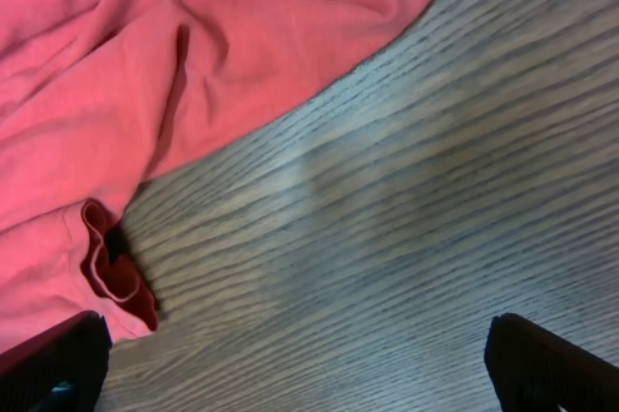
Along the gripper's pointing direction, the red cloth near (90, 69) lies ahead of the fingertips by 14.6 cm.
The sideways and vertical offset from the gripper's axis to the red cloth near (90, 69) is 10.9 cm to the left and 3.8 cm up.
